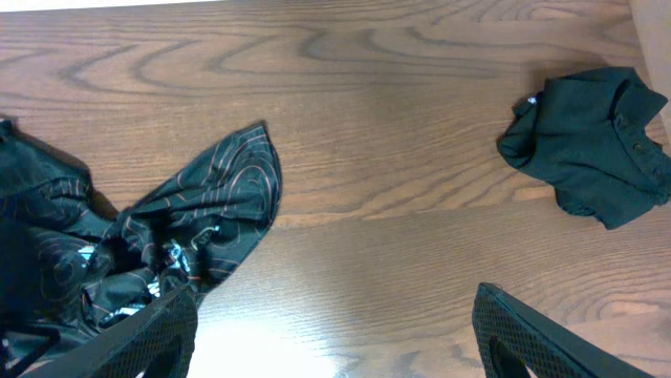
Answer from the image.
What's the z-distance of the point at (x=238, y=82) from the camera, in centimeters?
48.7cm
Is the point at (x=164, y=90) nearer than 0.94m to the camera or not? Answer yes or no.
yes
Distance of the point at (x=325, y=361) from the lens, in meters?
0.436m
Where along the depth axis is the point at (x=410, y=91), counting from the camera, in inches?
19.9in
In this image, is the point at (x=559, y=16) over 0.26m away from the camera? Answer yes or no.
yes
